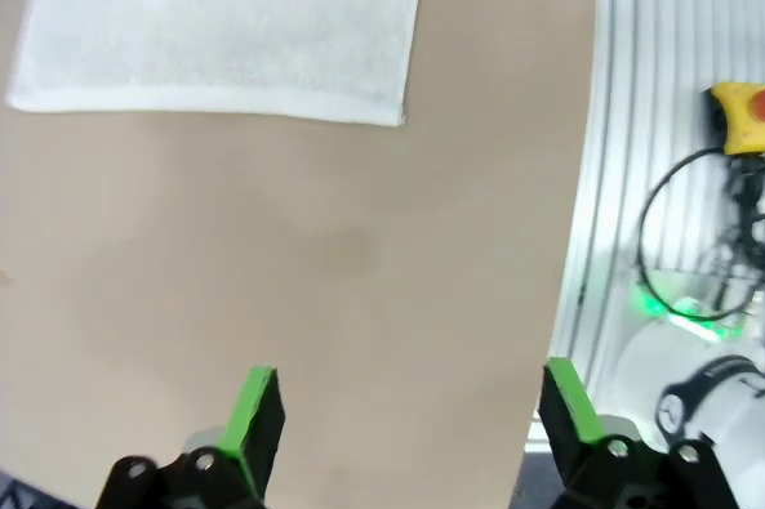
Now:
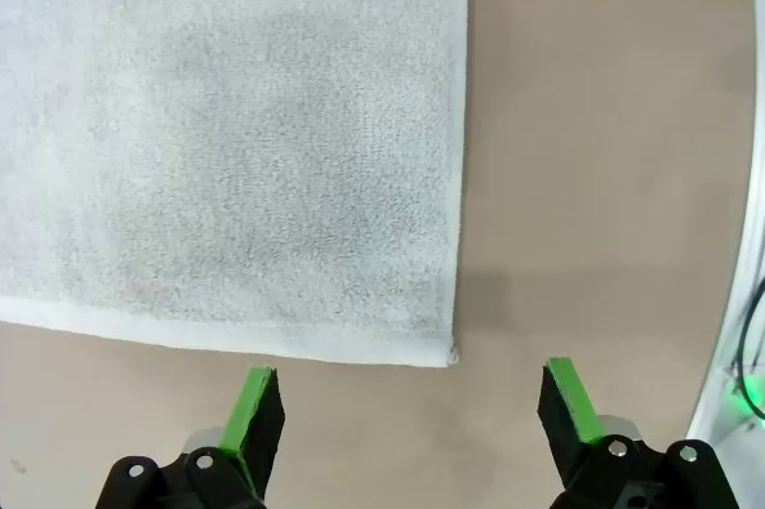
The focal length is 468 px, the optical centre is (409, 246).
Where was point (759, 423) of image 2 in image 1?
[667, 318]
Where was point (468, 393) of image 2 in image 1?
[409, 150]
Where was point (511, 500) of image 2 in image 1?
[438, 264]
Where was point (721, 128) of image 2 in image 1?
[573, 4]
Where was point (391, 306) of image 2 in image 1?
[364, 81]
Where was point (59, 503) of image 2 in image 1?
[30, 315]
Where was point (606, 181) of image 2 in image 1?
[498, 22]
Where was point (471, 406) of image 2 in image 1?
[410, 162]
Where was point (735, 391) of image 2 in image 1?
[641, 288]
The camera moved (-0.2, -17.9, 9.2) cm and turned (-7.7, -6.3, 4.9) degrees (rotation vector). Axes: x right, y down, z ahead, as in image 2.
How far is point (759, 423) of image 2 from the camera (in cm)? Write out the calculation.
In image 1: (667, 318)
Lens distortion: too large to triangulate
Depth ≈ 34.4 cm
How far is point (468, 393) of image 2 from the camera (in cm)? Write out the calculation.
In image 1: (409, 150)
Lens distortion: small
With the camera's turn undone = (409, 150) rotated by (7.7, 6.3, -4.9) degrees = (450, 80)
Parallax in y = 80 − 393 = -313 px
Pixels from centre = 80 − 246 = -166 px
Depth = (focal length × move down − pixels from centre × move ahead) ÷ parallax = (468 × (-17.9) − (-166) × 9.2) ÷ (-313) = (-8377.2 − (-1527.2)) ÷ (-313) = -6850 ÷ (-313) = 21.9 cm
